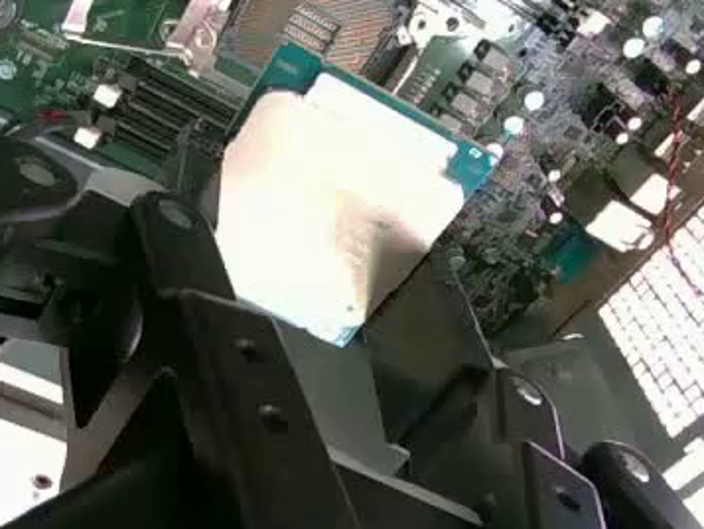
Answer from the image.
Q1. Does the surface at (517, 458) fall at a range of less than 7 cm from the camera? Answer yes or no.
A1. no

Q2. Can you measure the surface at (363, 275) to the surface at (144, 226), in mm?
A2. 61 mm

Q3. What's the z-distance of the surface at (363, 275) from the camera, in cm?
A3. 15.9 cm

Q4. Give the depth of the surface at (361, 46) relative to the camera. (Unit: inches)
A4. 12.2 in

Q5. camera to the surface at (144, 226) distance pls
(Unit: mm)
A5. 106 mm

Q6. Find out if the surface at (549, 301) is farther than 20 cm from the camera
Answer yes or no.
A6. yes

